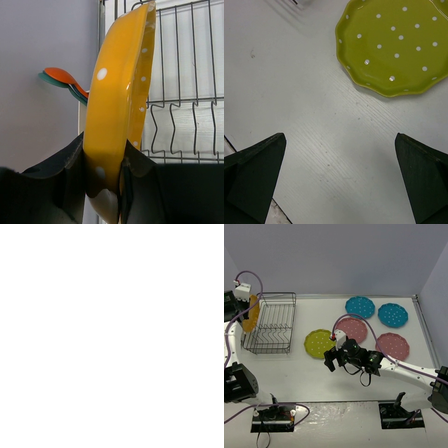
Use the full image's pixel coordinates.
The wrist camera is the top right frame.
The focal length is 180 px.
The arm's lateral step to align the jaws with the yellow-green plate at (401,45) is 10 centimetres right.
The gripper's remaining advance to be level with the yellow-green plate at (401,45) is 19 centimetres.
